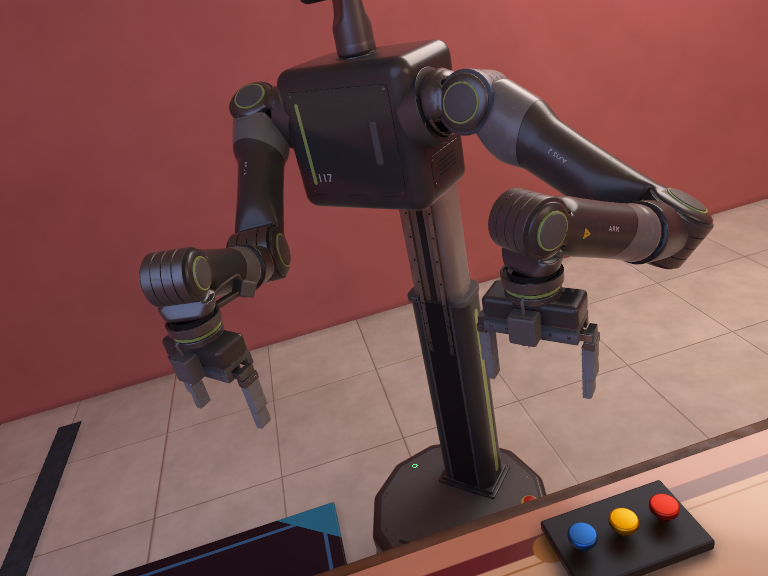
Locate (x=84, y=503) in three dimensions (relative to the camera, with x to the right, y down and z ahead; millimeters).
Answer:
(-1218, 876, 2330)

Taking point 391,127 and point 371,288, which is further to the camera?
point 371,288

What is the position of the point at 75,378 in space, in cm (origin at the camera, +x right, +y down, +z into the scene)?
(-158.2, 46.4, 293.8)

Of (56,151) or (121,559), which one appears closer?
(121,559)

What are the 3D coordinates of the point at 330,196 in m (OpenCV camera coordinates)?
(-0.104, -0.178, 1.118)

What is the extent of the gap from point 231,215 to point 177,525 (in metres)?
1.386

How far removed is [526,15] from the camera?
8.802 ft

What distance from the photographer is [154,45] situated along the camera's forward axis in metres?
2.383

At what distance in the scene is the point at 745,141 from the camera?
326.9 cm

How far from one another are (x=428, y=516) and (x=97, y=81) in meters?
2.147

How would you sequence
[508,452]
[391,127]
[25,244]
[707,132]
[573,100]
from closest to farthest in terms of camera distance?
[391,127] → [508,452] → [25,244] → [573,100] → [707,132]

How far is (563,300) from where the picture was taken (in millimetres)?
631

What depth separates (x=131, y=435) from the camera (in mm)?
2660

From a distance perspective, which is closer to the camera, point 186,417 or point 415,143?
point 415,143

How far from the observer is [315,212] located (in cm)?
285.6

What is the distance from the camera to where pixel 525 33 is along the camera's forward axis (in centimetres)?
271.7

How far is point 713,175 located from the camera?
3318mm

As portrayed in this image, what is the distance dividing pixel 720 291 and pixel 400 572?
2457 millimetres

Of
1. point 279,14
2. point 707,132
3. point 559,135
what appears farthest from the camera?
point 707,132

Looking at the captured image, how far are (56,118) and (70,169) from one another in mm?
218

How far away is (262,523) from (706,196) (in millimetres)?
3013

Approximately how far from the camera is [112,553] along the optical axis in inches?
81.80

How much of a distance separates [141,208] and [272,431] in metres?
1.190
